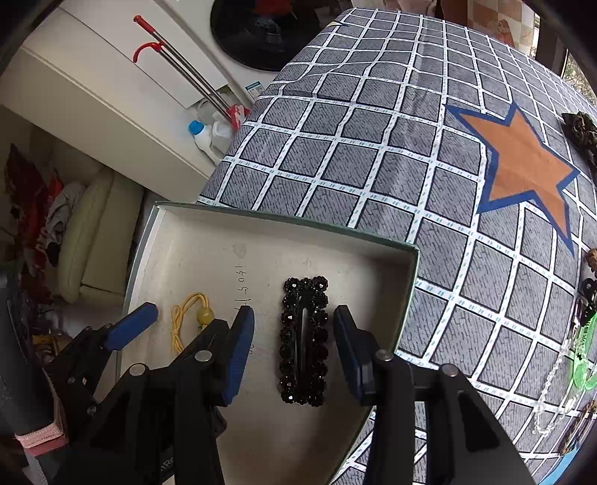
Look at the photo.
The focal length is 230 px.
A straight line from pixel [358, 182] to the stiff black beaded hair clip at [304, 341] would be 11 centimeters long.
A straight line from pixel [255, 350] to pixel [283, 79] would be 28 centimeters long.
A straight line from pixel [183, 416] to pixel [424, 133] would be 21 centimeters long.
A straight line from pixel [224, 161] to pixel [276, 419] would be 22 centimeters long.
